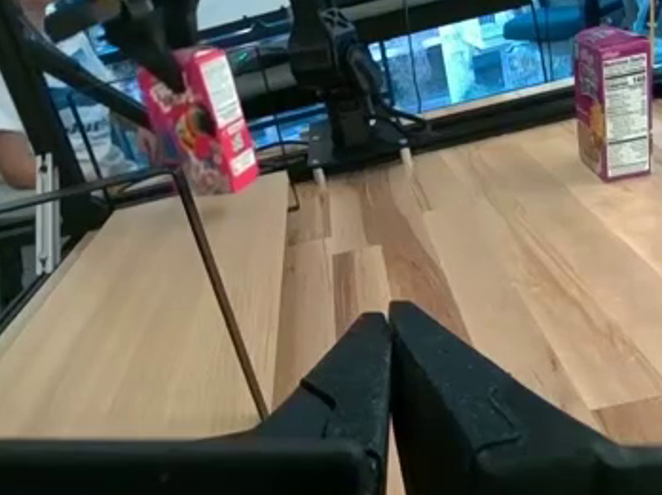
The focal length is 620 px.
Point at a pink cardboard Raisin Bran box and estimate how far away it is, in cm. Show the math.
Location: (613, 50)
Edge pixels: (611, 27), (615, 178)
Size in pixels = √((615 − 611)² + (178 − 27)²) = 151 px
True size ≈ 13.3 cm
Distance = focal length × true size ÷ size in pixels = 620 × 13.3 ÷ 151 = 54.6 cm
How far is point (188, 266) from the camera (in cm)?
51.0
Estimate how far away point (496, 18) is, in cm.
113.2
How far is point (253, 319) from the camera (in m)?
0.419
